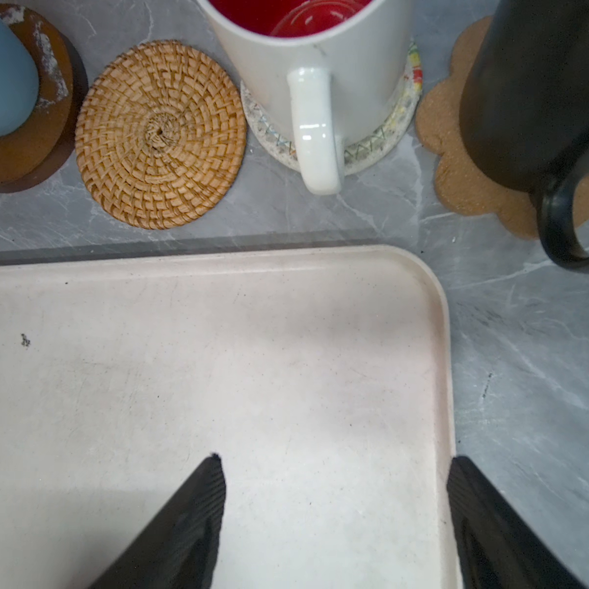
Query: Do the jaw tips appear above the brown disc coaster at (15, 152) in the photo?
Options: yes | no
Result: no
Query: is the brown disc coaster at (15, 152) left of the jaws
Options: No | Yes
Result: Yes
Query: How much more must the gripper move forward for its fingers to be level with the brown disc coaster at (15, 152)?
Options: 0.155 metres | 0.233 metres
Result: 0.155 metres
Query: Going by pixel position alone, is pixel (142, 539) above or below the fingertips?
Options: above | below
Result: below
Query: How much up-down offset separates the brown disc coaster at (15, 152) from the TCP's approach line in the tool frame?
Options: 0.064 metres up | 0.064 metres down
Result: 0.064 metres up
